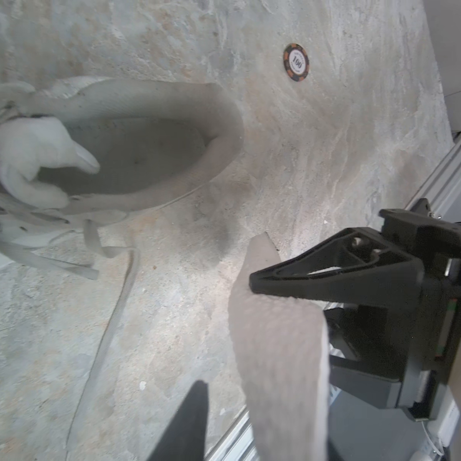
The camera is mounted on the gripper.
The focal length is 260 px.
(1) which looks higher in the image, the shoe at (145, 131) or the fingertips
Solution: the shoe at (145, 131)
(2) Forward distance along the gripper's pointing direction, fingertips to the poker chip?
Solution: 0.331 meters
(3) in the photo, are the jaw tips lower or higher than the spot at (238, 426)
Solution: higher
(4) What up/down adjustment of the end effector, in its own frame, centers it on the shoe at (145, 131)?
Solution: up 0.065 meters
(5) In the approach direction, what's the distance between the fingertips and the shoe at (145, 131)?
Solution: 0.202 meters
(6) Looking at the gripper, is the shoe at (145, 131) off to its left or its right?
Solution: left
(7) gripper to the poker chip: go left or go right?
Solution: right
